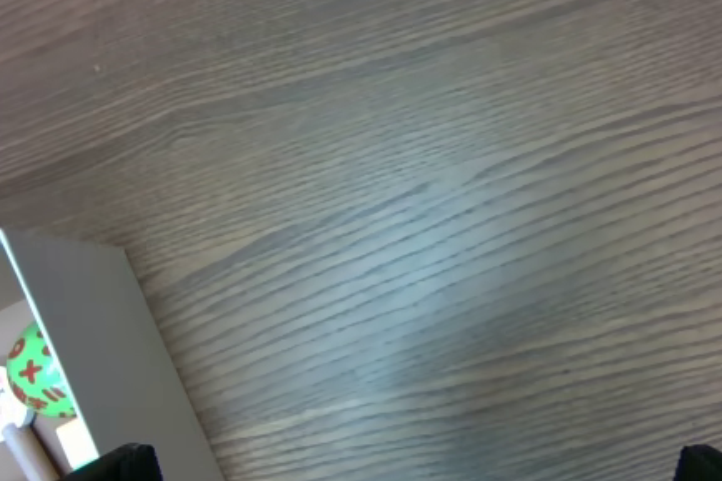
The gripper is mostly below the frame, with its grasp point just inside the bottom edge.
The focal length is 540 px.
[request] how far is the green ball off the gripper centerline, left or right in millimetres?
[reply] 208 mm left
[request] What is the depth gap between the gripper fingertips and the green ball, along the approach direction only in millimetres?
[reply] 174 mm
